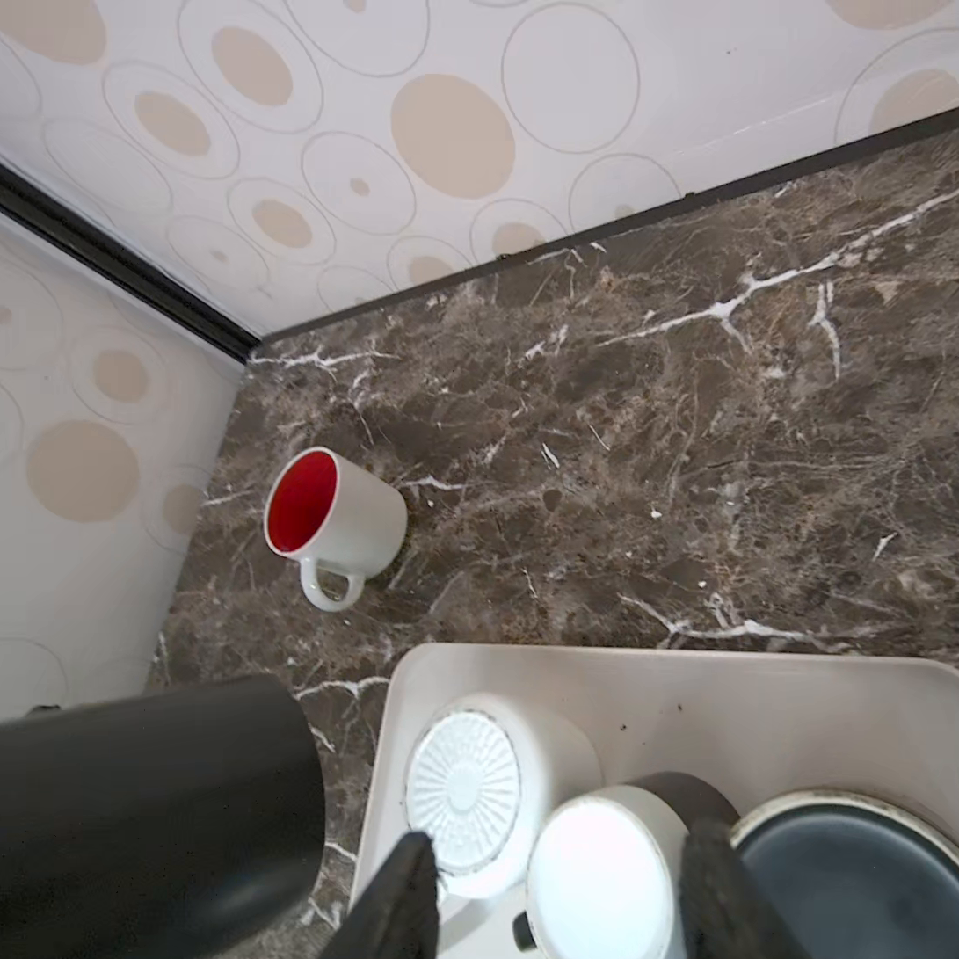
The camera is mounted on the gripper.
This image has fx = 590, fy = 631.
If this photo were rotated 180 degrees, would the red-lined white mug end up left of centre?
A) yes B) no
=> B)
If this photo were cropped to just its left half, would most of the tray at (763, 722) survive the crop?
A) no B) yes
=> A)
